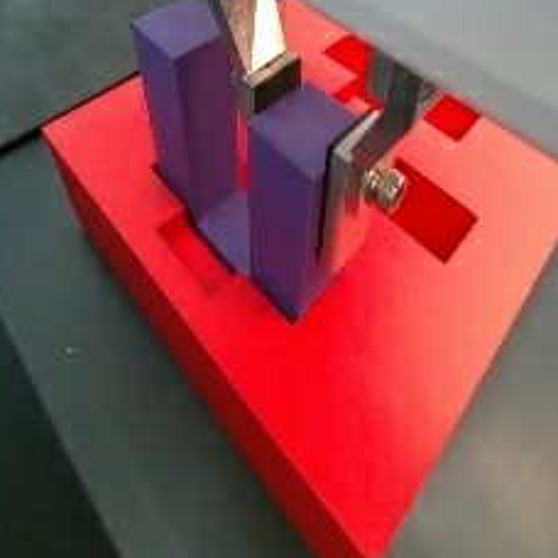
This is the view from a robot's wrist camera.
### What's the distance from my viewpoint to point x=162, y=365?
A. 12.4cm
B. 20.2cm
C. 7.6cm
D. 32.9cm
B.

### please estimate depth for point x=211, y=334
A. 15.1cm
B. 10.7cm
A.

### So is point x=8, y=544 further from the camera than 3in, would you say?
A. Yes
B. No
A.

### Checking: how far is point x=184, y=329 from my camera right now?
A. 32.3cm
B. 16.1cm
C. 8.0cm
B.

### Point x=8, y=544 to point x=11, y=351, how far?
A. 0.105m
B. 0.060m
A.

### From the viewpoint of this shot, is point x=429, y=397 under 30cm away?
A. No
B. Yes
B.

